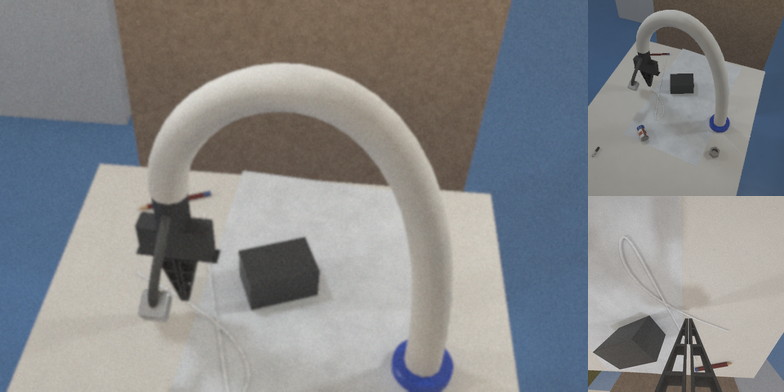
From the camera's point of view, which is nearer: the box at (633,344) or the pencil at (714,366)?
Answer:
The box
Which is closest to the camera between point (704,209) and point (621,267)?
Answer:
Point (704,209)
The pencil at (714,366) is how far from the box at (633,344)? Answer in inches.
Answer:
Approximately 10.8 inches
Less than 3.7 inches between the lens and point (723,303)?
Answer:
No
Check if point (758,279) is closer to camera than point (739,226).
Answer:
No
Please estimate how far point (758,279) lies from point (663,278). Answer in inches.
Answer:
Approximately 7.0 inches
